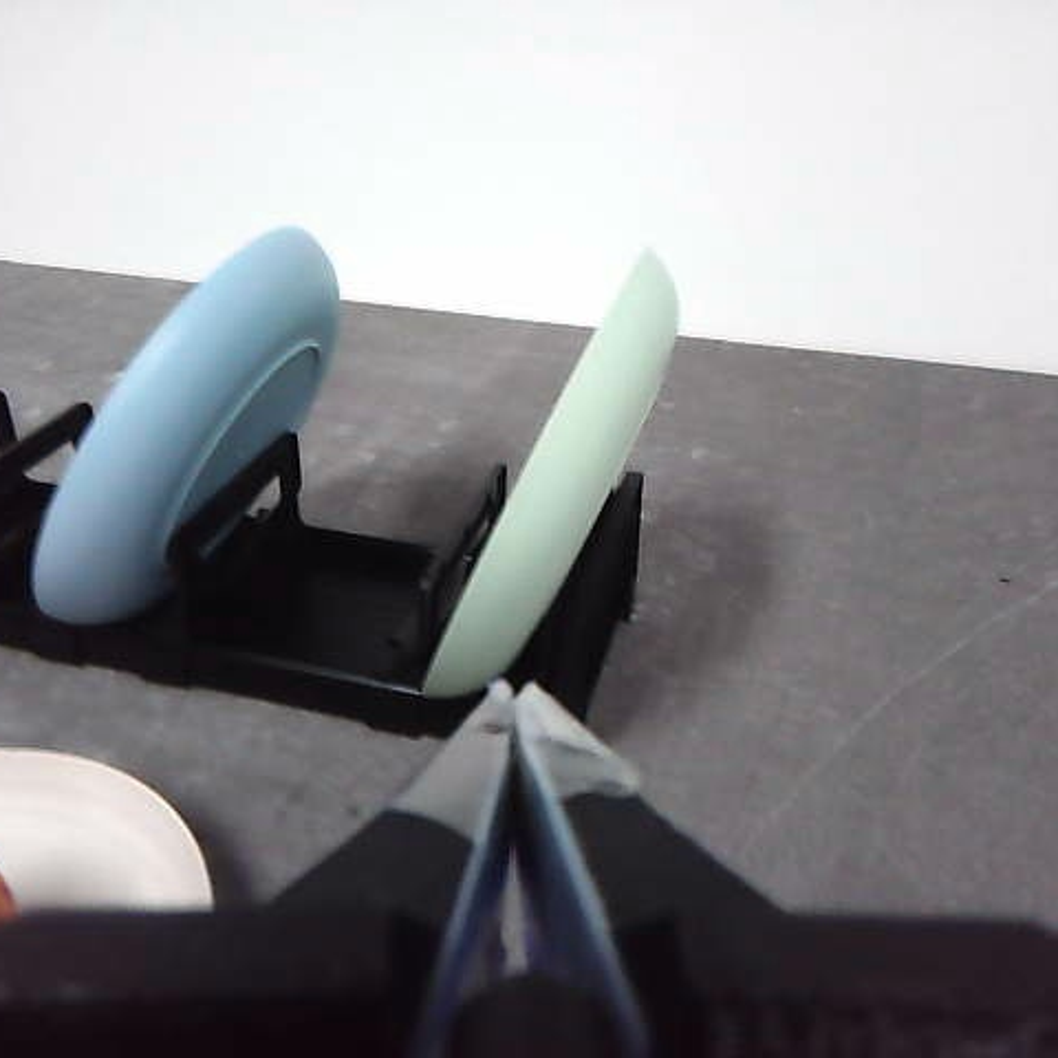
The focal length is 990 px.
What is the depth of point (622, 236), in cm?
77.8
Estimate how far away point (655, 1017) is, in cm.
6.4
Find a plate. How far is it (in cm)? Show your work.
Position in the image: (225, 375)
Edge pixels: (42, 607), (325, 257)
Span in pixels = √((325 - 42)² + (607 - 257)²) = 450 px
Actual span ≈ 18.1 cm
Depth = focal length × actual span / span in pixels = 990 × 18.1 / 450 = 39.8 cm
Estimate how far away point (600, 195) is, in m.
0.767
